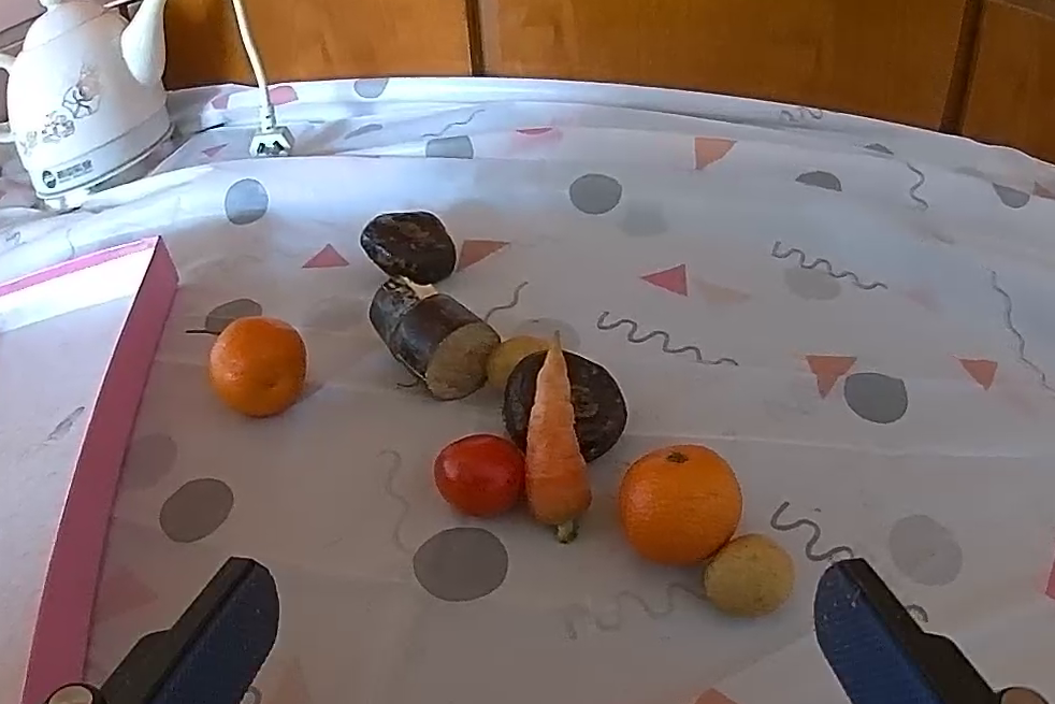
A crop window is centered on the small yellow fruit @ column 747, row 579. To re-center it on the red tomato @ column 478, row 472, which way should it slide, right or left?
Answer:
left
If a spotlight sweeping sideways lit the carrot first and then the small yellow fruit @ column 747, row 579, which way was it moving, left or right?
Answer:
right
